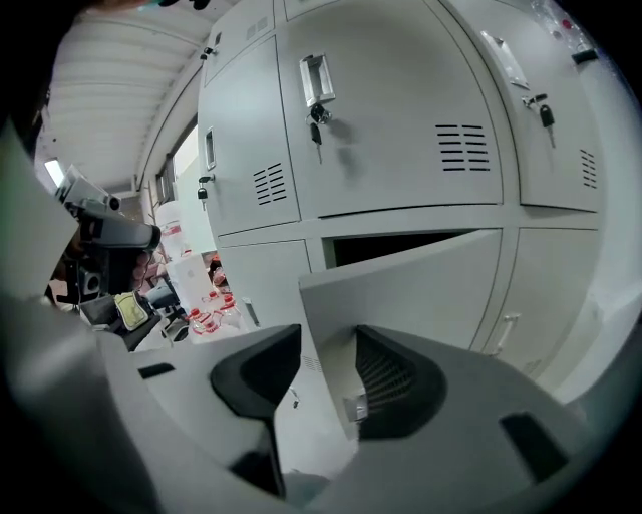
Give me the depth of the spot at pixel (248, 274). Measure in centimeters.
34.1 cm.
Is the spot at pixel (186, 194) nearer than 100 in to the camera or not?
Yes.
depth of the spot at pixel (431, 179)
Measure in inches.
5.9 in from the camera.
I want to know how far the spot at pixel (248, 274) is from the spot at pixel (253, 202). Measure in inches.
Somewhere around 6.8 in.
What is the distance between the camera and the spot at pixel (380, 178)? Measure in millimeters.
Looks like 175 mm.
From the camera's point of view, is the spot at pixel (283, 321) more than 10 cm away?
Yes.
